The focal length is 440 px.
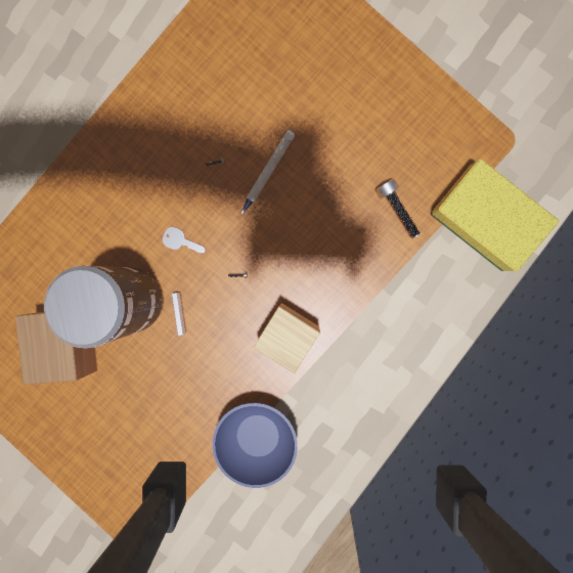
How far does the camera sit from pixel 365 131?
47.6 cm

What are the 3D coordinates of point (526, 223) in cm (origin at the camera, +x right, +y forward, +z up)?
(24.0, 43.6, 6.3)

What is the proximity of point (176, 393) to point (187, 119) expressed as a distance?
309 millimetres

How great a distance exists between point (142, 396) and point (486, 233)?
1.351ft

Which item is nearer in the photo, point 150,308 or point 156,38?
point 150,308

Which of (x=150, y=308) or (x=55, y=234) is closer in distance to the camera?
(x=150, y=308)

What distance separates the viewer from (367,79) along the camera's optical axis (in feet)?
1.555

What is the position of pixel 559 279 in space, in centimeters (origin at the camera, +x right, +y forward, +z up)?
(69.8, 111.4, 1.7)

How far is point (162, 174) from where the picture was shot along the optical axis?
48.9cm

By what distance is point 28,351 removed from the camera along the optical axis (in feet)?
1.494

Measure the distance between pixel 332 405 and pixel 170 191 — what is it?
30.1 cm

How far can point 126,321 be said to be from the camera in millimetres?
399

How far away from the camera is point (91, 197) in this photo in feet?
1.621

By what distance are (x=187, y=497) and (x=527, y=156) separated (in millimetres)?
535

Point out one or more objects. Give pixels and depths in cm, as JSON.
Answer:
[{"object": "pen", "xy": [268, 169], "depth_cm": 47.3}, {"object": "cube", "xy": [288, 338], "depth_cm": 43.8}, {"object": "key", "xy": [179, 240], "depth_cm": 48.7}, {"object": "bowl", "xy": [255, 445], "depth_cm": 48.9}, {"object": "can", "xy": [101, 304], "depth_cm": 38.5}, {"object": "bolt", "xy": [238, 275], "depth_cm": 48.4}]

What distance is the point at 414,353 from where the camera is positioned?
0.483m

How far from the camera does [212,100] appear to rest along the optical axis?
0.484m
